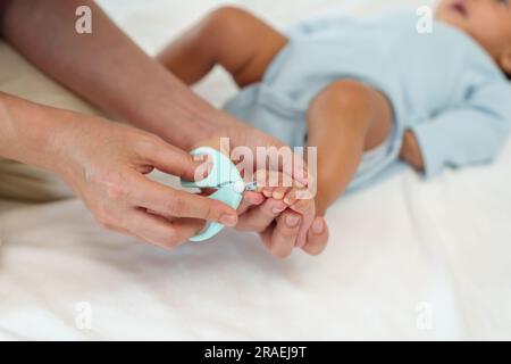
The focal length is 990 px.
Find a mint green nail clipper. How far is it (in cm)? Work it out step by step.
Position in the image: (222, 184)
Edge pixels: (214, 236), (222, 154)
Size in the image = sqrt((222 - 214)^2 + (236 - 154)^2) = 82 px
Physical size: about 5.7 cm
Distance from the camera = focal length * physical size / size in the image = 990 * 5.7 / 82 = 68.8 cm
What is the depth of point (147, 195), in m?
0.637
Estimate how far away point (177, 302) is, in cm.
71.0
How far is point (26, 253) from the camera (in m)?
0.724
